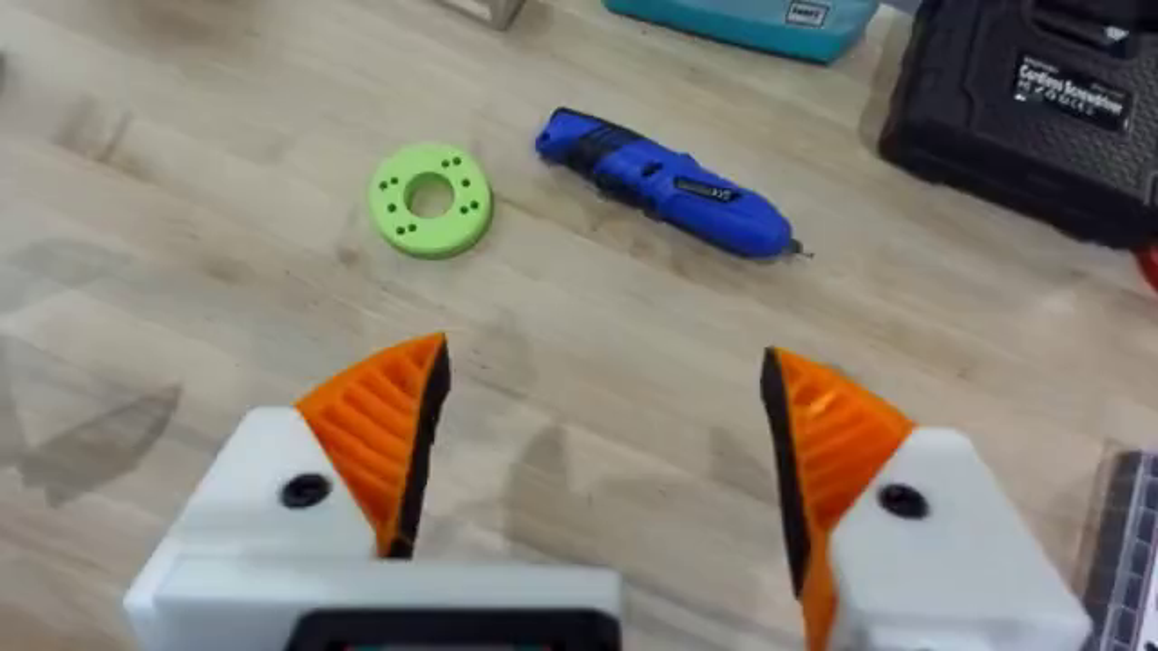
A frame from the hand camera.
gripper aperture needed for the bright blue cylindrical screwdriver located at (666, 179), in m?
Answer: Just about 0.051 m.
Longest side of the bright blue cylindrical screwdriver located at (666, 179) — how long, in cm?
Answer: Best guess, 22.1 cm.
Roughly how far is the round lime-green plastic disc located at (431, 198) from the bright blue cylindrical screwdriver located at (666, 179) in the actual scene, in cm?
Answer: It comes to 18.0 cm.
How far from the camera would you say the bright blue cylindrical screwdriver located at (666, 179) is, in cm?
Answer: About 49.0 cm from the camera.
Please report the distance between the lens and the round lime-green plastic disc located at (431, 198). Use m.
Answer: About 0.508 m from the camera.
